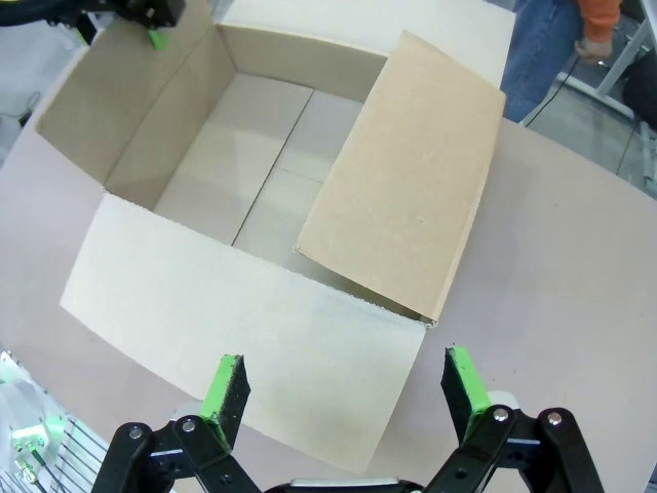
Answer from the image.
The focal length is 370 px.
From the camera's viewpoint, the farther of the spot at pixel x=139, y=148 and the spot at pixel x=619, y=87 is the spot at pixel x=619, y=87.
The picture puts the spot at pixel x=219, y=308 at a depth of 0.294 m.
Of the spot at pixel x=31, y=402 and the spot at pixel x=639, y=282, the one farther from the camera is the spot at pixel x=31, y=402.
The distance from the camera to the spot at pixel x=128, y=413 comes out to 0.371 m.
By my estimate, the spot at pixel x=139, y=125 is 0.348 m from the camera.
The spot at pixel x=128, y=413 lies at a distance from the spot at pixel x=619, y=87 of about 2.359 m.
